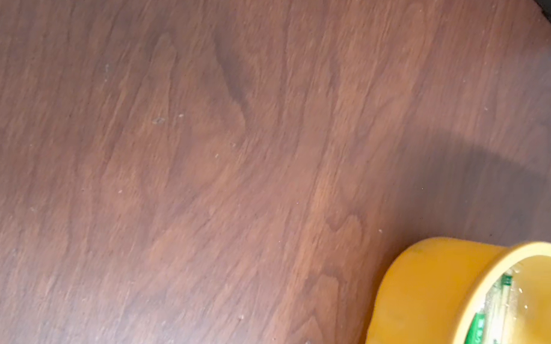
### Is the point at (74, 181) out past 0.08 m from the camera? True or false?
true

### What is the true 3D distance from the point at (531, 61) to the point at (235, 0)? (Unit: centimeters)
Approximately 20.6 cm.

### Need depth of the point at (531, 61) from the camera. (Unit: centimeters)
I'd estimate 27.1 cm.

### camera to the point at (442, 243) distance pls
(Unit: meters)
That's 0.225 m.

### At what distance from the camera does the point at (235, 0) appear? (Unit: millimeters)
Estimated at 180 mm.

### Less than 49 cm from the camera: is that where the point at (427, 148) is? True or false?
true

